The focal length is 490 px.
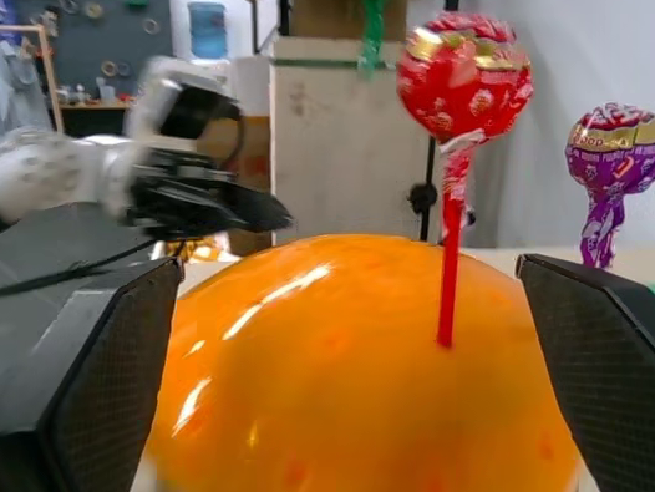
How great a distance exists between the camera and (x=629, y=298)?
73mm

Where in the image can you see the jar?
(349, 404)

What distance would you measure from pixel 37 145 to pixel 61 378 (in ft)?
1.191

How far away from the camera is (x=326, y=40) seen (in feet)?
2.978

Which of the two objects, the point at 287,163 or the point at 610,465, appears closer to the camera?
the point at 610,465

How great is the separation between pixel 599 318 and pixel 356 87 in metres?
0.911

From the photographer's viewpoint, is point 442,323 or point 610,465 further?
point 442,323

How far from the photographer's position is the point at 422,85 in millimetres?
128

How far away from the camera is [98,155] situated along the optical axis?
0.374m

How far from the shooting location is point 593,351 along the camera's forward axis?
78mm

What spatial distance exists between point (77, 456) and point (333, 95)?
0.927m

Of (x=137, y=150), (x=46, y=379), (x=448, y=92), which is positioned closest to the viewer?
(x=46, y=379)

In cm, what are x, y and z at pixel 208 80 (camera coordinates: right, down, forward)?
(-8.1, -11.3, 33.4)

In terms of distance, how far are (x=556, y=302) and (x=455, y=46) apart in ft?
0.231

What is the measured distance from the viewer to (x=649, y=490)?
66 mm

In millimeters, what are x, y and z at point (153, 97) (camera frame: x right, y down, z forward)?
(-116, -99, 325)

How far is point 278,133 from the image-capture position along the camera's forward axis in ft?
3.116

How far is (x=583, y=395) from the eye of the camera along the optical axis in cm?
8.1
